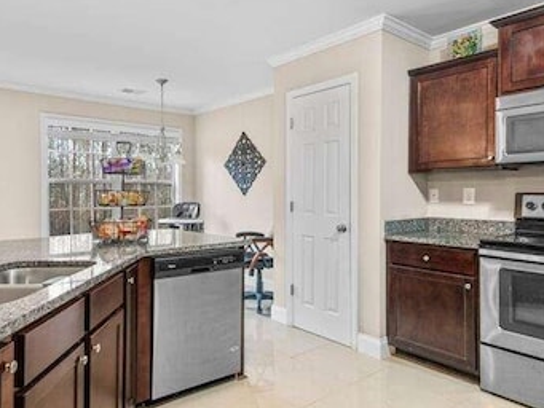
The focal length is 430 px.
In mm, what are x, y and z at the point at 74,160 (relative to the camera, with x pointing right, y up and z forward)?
(-2509, 556, 5254)

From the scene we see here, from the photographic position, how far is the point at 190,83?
491 centimetres

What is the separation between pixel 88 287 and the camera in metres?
1.54

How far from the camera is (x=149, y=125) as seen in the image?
19.5ft

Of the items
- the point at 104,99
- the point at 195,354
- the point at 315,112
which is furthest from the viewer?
the point at 104,99

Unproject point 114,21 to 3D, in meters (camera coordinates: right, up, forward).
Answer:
(-1.17, 1.35, 3.05)

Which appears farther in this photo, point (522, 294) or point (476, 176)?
point (476, 176)

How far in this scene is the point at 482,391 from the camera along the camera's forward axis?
2713 millimetres

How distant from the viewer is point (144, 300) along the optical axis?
2.26 m

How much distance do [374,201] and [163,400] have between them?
192 centimetres

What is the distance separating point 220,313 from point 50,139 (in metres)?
3.69

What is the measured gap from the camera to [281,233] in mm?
3906

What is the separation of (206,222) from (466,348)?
4.24 meters

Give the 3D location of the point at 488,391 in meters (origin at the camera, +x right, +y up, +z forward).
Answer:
(1.26, -1.09, 2.69)

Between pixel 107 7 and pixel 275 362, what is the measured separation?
270cm

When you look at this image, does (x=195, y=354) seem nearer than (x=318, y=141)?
Yes

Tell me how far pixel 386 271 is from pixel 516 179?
3.57 feet

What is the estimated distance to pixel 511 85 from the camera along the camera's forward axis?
9.14 feet

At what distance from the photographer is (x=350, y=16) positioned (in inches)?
120

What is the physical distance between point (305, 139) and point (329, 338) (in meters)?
1.62

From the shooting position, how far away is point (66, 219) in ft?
17.2

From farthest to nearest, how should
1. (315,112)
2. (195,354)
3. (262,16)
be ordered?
(315,112), (262,16), (195,354)

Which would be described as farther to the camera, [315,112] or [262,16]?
[315,112]
